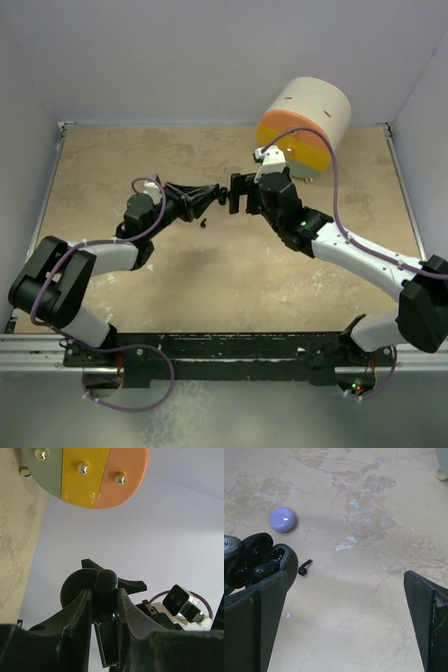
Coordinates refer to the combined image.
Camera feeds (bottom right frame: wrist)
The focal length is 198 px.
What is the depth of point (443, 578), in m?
0.31
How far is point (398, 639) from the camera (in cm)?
30.1
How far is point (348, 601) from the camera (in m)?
0.33
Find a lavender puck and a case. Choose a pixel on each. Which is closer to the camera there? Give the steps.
Lavender puck: pixel (282, 519), depth: about 36.6 cm
Case: pixel (258, 560), depth: about 15.2 cm
Comparison: 15.2 < 36.6
Answer: case
